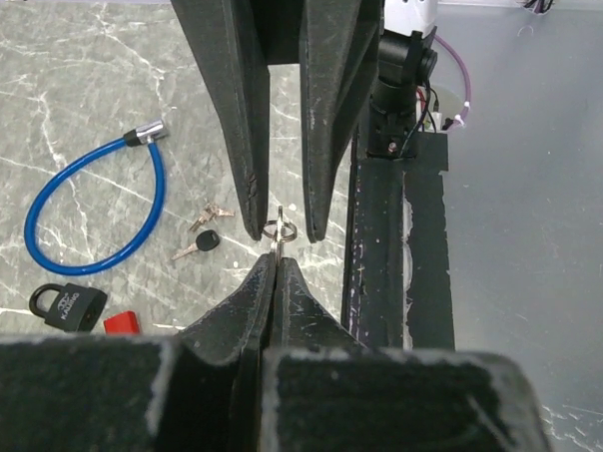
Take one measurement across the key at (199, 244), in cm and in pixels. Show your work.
Physical size ≈ 6.4 cm
Endpoints: (172, 258), (218, 235)
Size in the image = sqrt((218 - 172)^2 + (258 - 235)^2) = 51 px
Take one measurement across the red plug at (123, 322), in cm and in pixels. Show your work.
Physical size ≈ 3.7 cm
Endpoints: (104, 322), (137, 322)
Size in the image = 137 - 104 = 33 px
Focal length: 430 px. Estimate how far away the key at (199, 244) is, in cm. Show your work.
Distance from the camera = focal length * physical size / size in the image = 430 * 6.4 / 51 = 54.0 cm
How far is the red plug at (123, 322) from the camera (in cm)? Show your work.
Distance from the camera = focal length * physical size / size in the image = 430 * 3.7 / 33 = 48.2 cm
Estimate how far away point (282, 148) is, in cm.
62.5
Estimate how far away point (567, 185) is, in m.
0.570
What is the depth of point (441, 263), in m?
0.520
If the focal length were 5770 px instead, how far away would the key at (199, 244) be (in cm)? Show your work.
Distance from the camera = focal length * physical size / size in the image = 5770 * 6.4 / 51 = 724.1 cm
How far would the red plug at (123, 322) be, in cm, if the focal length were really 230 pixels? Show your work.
Distance from the camera = focal length * physical size / size in the image = 230 * 3.7 / 33 = 25.8 cm
